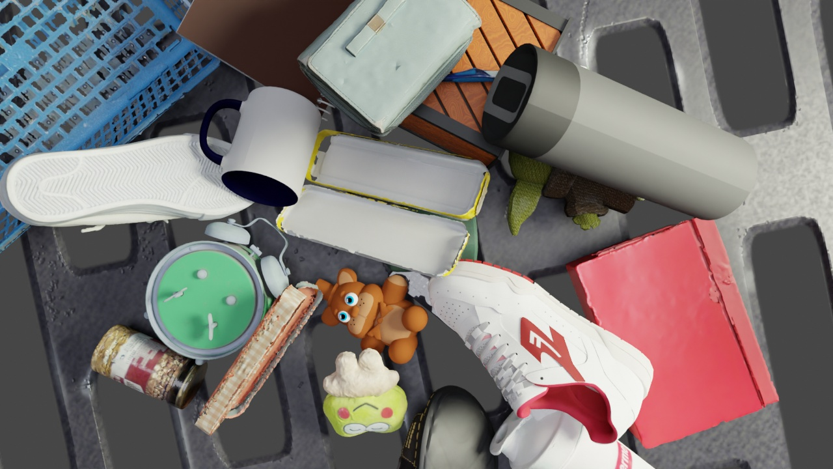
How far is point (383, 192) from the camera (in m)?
0.589
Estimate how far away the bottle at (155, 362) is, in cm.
64.8
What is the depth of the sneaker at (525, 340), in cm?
57.9
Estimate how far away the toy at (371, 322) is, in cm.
64.1
